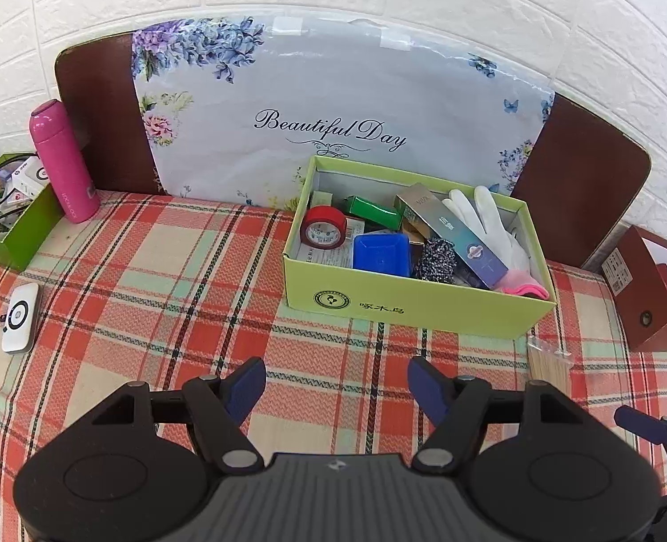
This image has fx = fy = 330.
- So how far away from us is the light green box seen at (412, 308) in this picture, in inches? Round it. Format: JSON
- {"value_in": 13}
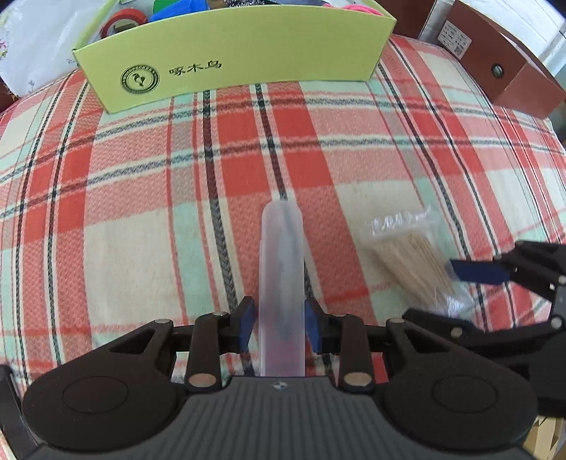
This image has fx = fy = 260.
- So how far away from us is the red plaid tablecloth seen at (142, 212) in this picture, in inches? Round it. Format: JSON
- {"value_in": 7}
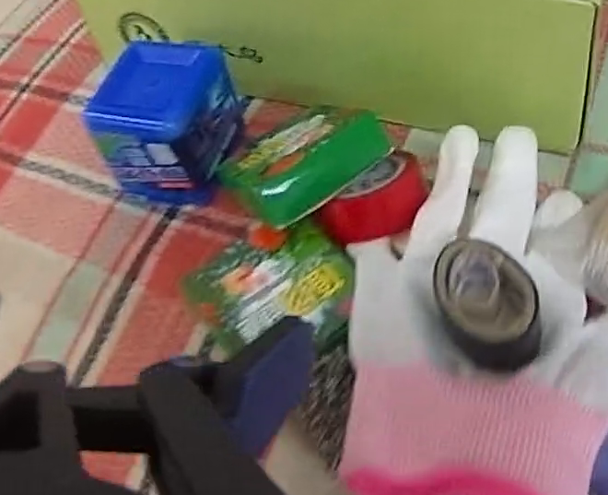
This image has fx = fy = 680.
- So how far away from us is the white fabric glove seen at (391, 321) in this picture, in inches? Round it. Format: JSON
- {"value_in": 9}
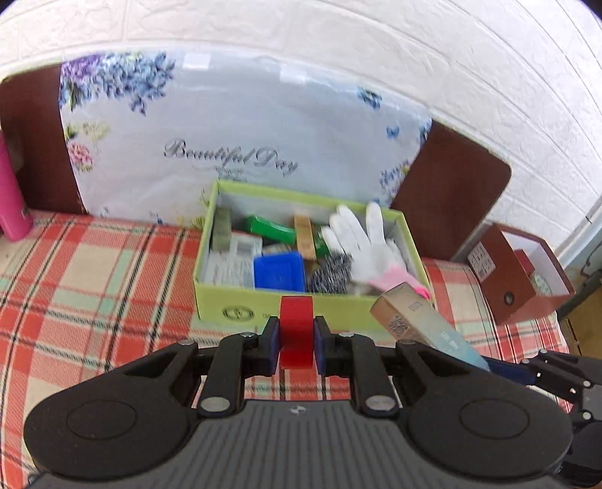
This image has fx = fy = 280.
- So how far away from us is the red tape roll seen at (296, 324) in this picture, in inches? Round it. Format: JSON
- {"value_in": 5}
